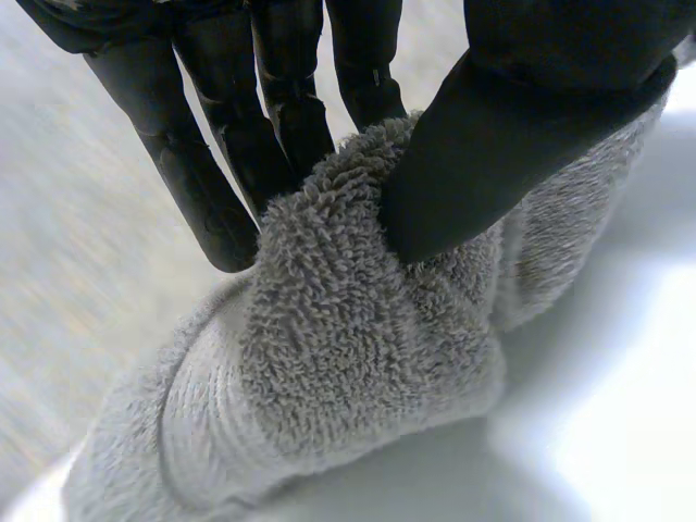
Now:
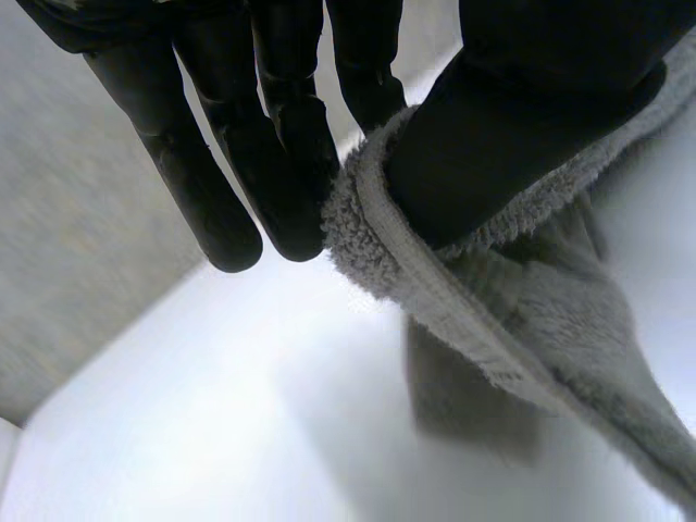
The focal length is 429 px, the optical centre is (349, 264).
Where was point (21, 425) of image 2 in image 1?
out of view
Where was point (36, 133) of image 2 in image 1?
[49, 212]
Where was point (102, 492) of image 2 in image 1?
out of view
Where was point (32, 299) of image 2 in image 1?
[22, 380]
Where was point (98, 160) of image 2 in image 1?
[106, 238]
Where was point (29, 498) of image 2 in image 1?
out of view
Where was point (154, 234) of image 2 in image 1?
[157, 313]
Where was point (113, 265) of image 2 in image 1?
[111, 346]
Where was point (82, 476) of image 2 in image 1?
out of view
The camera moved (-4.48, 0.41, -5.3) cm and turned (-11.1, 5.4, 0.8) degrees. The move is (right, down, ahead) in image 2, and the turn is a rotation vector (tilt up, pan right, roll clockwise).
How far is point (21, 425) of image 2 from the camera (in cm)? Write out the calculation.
Match in image 1: out of view, so can't triangulate
Estimated depth ≈ 64.1 cm
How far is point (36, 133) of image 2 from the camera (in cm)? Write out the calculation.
Match in image 1: (49, 212)
Lens distortion: small
Corrected for the turn = (49, 212) rotated by (11.1, -5.4, -0.8) degrees = (-33, 122)
Disparity in x = -33 − 36 = -69 px
Pixels from centre = -33 − 349 = -382 px
Depth = (focal length × move right − pixels from centre × move ahead) ÷ disparity = (429 × (-4.48) − (-382) × (-5.3)) ÷ (-69) = (-1921.92 − 2024.6) ÷ (-69) = -3946.52 ÷ (-69) = 57.2 cm
